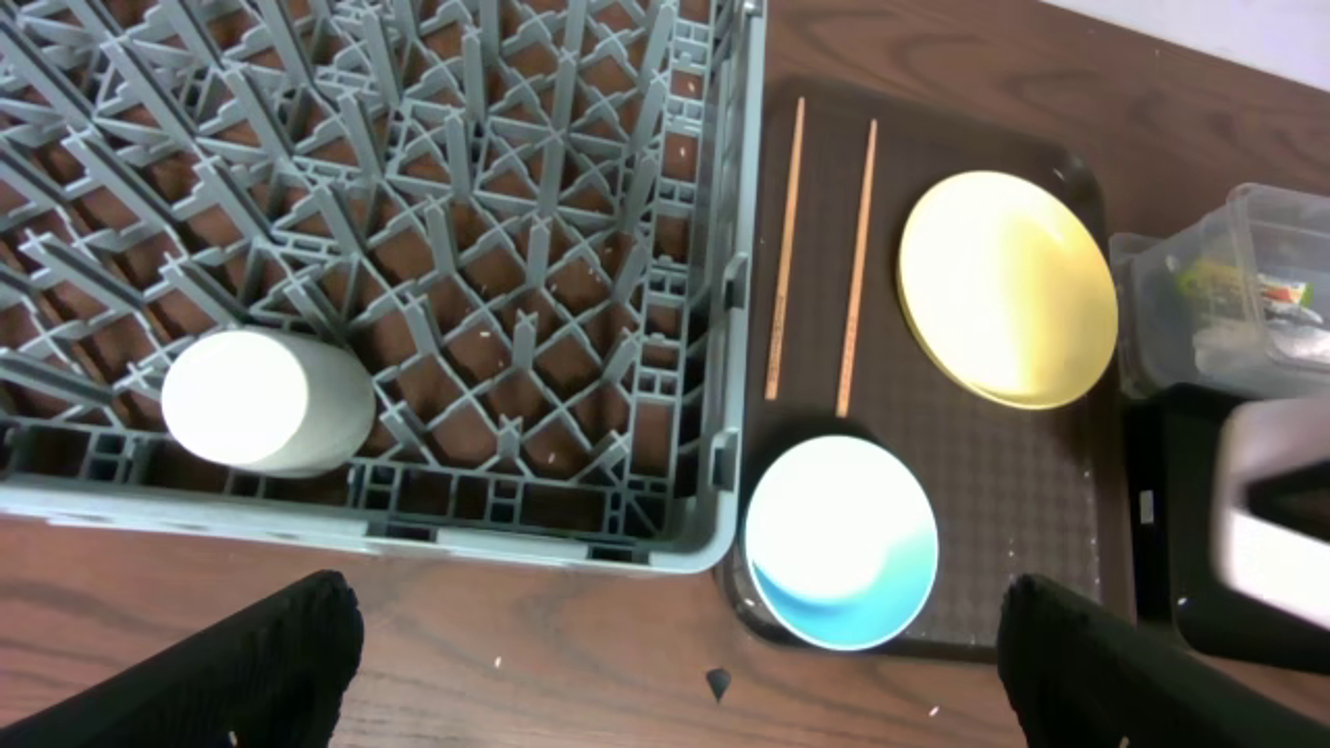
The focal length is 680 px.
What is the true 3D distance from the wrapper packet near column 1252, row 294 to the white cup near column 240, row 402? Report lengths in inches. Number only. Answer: 23.0
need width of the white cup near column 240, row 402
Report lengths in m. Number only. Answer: 0.061
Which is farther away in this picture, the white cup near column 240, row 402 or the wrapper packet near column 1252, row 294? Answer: wrapper packet
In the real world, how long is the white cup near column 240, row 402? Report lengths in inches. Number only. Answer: 4.0
